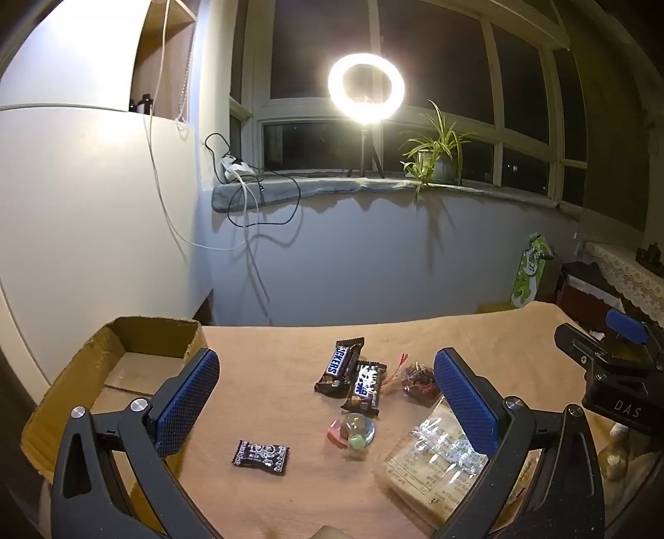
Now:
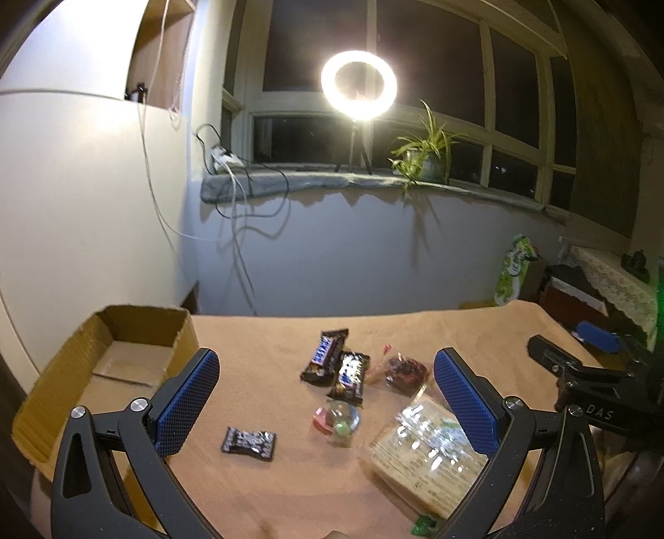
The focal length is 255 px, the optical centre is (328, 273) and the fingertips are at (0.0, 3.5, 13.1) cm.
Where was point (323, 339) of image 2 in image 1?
[338, 349]
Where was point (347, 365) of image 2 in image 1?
[363, 375]
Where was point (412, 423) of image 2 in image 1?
[429, 436]
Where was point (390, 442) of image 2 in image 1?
[406, 456]
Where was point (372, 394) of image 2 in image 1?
[388, 405]
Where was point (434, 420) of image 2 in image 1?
[452, 433]
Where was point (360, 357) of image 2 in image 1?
[376, 367]
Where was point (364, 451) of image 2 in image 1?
[379, 465]
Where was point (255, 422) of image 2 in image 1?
[267, 435]
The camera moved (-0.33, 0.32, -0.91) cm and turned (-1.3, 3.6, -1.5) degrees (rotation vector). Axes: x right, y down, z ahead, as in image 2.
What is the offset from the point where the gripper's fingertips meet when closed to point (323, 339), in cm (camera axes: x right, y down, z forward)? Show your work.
In image 1: (338, 349)
Lens distortion: small
Corrected for the turn = (338, 349) rotated by (1.3, -3.6, 1.5) degrees = (320, 343)
Shift in y = 343 - 339 = 4 px, too small to triangulate
Depth ≈ 31.5 cm
Right of the camera = (x - centre x) · depth / focal length = (323 - 328) · 31.5 / 255 = -0.6 cm
Down from the camera = (y - centre y) · depth / focal length = (339 - 273) · 31.5 / 255 = 8.2 cm
From the fingertips = (right, down, depth) - fingertips = (-0.6, 8.2, 31.5) - (0.0, 3.5, 13.1) = (-0.6, 4.7, 18.4) cm
Between the fingers? no
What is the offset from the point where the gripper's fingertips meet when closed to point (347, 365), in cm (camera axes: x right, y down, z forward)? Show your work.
In image 1: (363, 375)
Lens distortion: small
Corrected for the turn = (363, 375) rotated by (1.3, -3.6, 1.5) degrees = (344, 368)
Shift in x = 344 - 347 = -3 px, too small to triangulate
Depth ≈ 27.8 cm
Right of the camera ≈ 2.2 cm
Down from the camera ≈ 10.4 cm
From the fingertips = (right, down, depth) - fingertips = (2.2, 10.4, 27.8) - (0.0, 3.5, 13.1) = (2.2, 6.9, 14.7) cm
Between the fingers? no
